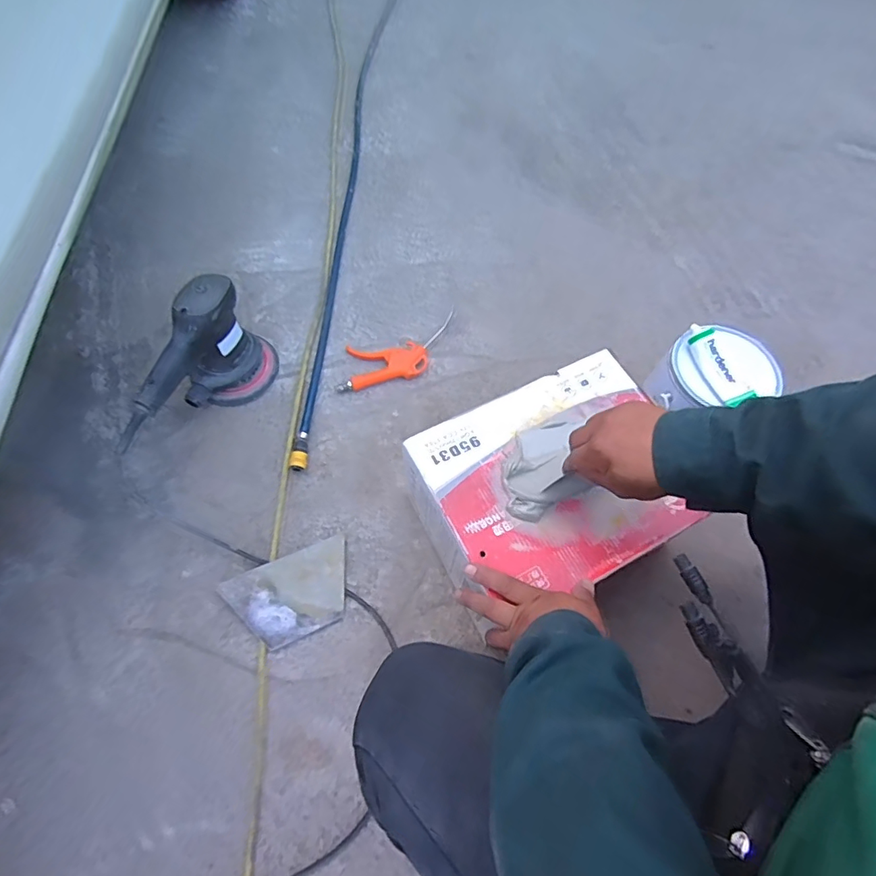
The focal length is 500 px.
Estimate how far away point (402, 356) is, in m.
0.86
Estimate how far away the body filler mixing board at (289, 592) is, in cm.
68.6
